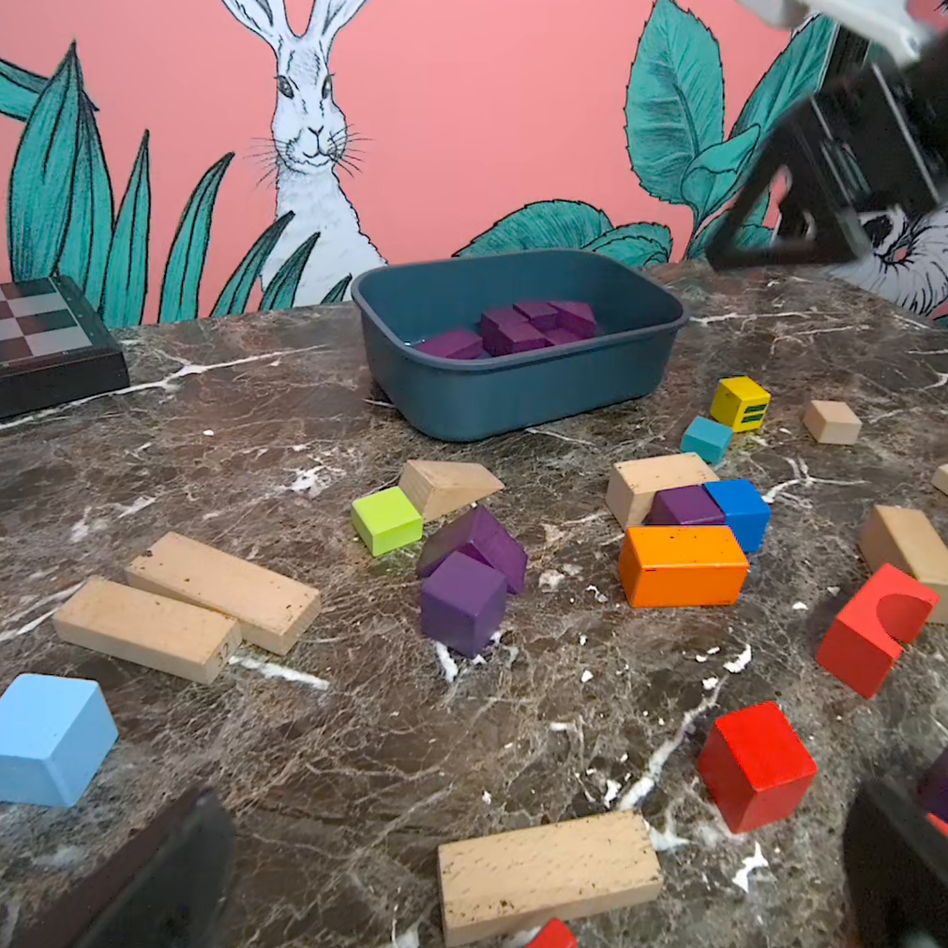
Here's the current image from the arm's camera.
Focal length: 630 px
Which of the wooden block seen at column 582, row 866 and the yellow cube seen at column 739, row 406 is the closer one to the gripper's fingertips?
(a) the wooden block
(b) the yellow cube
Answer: (a) the wooden block
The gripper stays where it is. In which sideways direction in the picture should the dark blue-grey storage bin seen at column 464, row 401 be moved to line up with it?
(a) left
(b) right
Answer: (b) right
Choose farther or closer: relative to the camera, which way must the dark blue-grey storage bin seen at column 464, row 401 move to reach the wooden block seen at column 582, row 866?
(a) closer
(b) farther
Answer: (a) closer
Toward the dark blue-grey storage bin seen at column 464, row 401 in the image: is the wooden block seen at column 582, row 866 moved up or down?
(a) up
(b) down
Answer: (a) up
